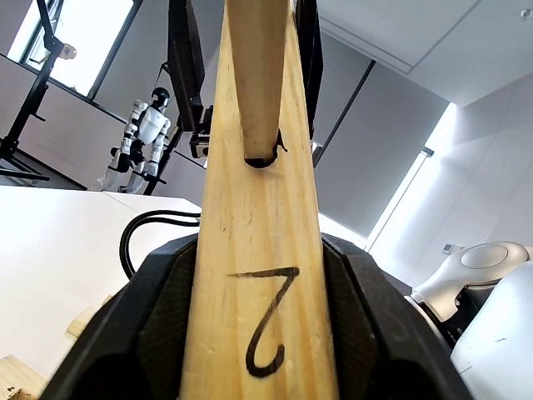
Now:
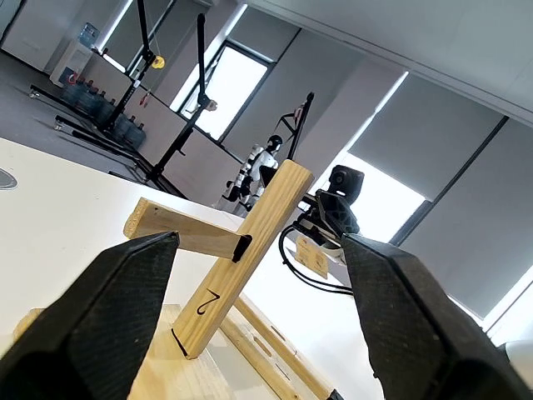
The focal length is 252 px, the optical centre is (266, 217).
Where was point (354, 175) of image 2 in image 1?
moved
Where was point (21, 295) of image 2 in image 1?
out of view
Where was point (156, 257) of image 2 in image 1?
on the gripper
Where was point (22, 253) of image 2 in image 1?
out of view
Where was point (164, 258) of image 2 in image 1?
on the gripper
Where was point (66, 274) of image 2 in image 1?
out of view
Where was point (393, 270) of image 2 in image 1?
on the gripper
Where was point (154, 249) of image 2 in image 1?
on the gripper
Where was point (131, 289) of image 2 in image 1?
on the gripper
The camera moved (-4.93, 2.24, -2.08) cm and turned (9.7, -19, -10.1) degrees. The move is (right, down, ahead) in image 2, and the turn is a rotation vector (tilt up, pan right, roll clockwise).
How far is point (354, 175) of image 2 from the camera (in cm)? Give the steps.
In image 1: it moved, so can't triangulate
Depth by eye ≈ 32.1 cm
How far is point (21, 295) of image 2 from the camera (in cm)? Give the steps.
In image 1: out of view, so can't triangulate
Depth by eye ≈ 21.4 cm
